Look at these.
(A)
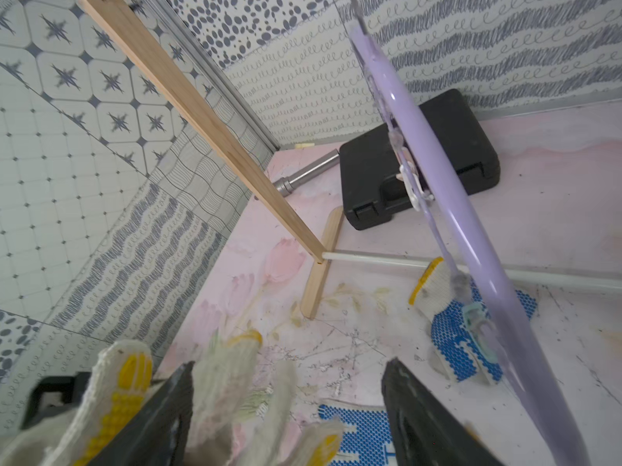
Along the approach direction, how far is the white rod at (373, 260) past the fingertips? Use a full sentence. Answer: The forward distance from the fingertips along the tool axis to the white rod at (373, 260) is 318 mm.
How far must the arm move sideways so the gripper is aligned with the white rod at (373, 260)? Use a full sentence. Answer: The lateral offset of the white rod at (373, 260) from the gripper fingertips is 147 mm right.
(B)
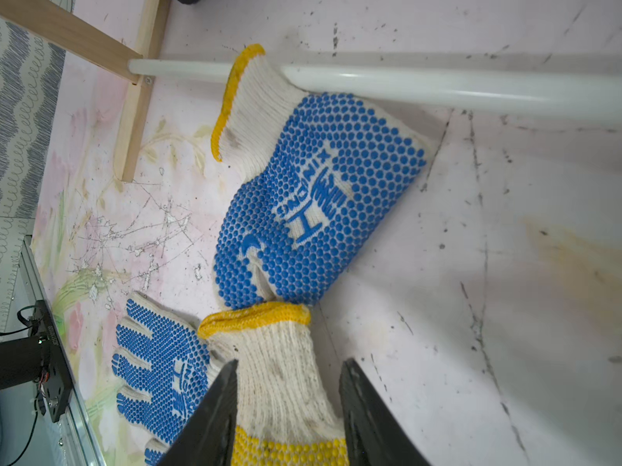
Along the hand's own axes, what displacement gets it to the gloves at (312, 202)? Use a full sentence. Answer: Relative to the gripper's fingertips, the gloves at (312, 202) are positioned 13 mm right, 37 mm up and 67 mm forward.
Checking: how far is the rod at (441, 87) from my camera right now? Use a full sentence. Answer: The z-distance from the camera to the rod at (441, 87) is 107 mm.
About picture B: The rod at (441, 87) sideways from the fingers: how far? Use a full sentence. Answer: Centering the tool tip on the rod at (441, 87) calls for a sideways translation of 63 mm right.
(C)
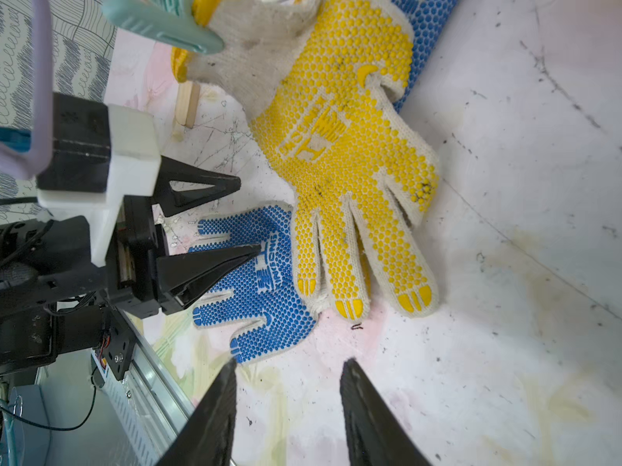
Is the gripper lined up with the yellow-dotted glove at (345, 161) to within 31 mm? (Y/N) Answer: N
